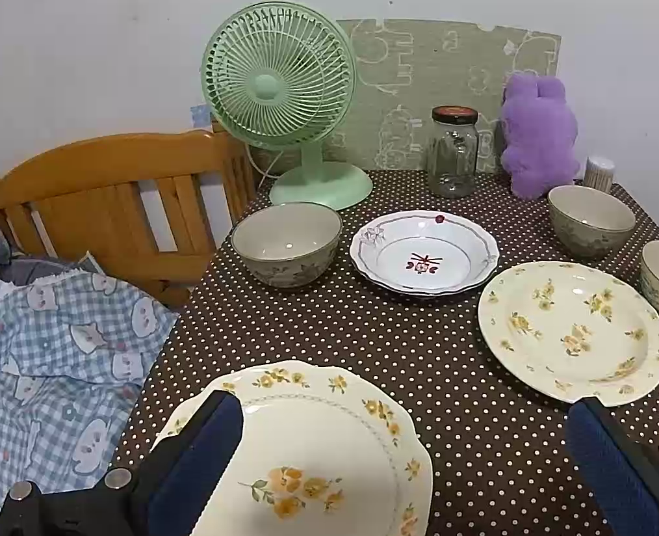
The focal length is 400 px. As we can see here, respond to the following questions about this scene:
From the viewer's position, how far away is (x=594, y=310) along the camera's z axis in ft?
1.19

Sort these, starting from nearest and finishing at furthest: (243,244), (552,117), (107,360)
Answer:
1. (243,244)
2. (552,117)
3. (107,360)

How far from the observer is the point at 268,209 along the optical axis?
484 mm

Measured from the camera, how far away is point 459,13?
541mm

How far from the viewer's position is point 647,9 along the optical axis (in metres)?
0.43

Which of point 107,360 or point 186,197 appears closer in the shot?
point 107,360

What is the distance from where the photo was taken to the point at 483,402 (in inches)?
12.17

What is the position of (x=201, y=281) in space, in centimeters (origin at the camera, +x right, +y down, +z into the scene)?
(-16.5, 1.7, 49.4)

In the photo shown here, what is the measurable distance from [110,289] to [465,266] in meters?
0.79

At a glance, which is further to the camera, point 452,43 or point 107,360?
point 107,360

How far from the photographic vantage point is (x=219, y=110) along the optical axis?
521 millimetres

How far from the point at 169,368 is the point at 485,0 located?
693 mm

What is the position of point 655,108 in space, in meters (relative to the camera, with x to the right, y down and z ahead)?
(0.616, -0.326, 0.541)

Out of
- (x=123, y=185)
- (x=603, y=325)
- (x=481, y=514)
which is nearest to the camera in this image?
(x=481, y=514)

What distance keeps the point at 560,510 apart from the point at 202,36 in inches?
32.51

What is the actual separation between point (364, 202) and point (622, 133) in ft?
1.74

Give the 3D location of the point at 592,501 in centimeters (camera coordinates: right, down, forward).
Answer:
(18.9, 17.8, 21.4)

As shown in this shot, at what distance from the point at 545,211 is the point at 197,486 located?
2.035 ft

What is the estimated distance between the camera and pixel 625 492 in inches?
2.33

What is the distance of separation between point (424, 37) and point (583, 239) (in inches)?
16.52

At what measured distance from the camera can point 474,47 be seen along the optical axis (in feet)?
1.87

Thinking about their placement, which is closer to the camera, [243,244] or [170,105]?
[243,244]

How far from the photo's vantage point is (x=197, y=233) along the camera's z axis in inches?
33.21
